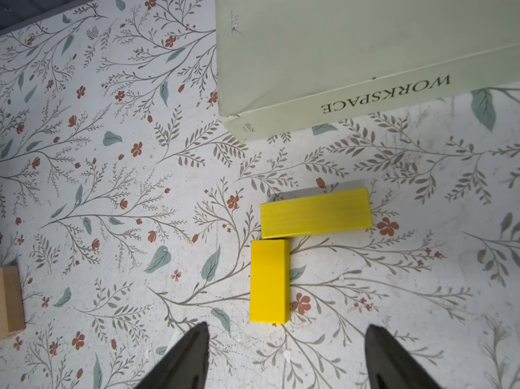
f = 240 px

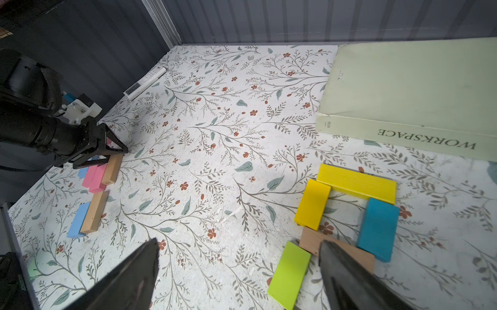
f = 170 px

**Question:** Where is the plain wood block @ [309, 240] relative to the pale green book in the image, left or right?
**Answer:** left

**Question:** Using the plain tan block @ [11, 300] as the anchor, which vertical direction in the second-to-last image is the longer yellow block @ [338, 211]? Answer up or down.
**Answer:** up

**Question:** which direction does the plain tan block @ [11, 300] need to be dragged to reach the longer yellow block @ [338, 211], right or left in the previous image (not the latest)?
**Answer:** right

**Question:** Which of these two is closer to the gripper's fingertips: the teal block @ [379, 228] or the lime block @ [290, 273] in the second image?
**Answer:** lime block

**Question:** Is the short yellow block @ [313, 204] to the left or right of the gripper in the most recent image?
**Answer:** right

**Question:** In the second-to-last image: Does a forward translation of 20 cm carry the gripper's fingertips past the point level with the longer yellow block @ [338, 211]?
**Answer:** yes

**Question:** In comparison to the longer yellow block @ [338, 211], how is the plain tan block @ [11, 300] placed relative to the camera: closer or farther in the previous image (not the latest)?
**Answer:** farther

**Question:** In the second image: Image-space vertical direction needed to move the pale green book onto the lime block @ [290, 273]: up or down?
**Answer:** down

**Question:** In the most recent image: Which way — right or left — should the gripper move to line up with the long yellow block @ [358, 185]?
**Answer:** right

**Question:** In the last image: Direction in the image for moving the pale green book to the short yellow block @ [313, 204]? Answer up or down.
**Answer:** down

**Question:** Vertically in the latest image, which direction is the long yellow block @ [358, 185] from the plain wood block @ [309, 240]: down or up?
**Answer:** up

